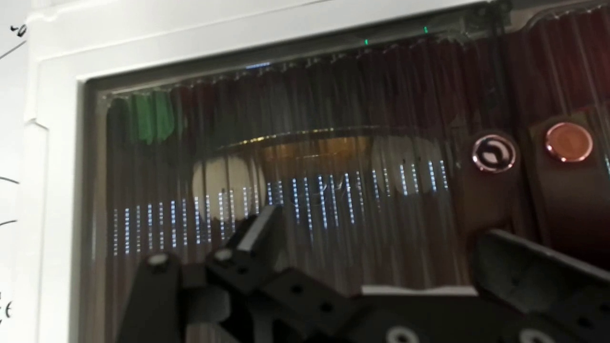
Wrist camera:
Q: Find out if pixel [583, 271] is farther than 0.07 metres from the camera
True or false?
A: true
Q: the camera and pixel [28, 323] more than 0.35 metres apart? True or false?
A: false
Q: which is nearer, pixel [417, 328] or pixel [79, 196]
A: Pixel [417, 328].
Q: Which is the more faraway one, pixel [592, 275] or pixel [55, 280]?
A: The farther one is pixel [55, 280].
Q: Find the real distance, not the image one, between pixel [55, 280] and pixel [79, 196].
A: Close to 0.042 metres.
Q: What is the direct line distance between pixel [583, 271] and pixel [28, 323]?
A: About 0.230 metres, straight-line.
